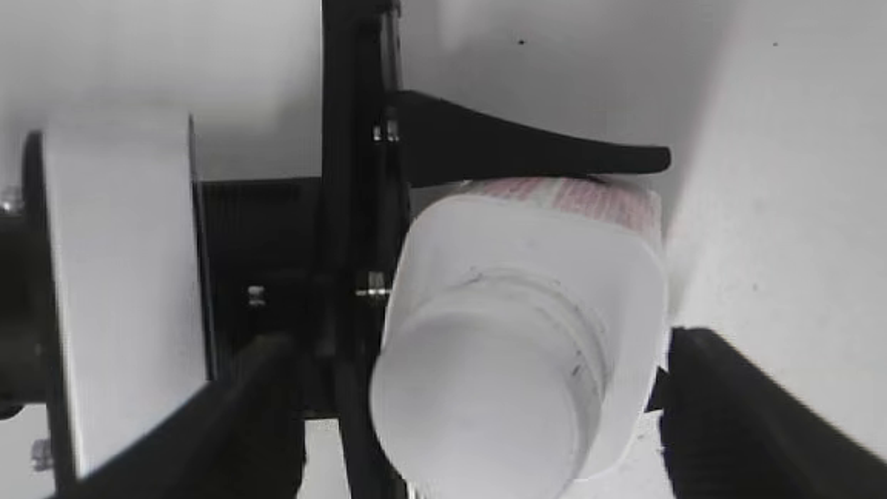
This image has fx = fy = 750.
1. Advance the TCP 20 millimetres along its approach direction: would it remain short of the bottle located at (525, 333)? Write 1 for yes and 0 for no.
0
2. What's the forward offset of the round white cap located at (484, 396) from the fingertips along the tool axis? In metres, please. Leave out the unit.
0.005
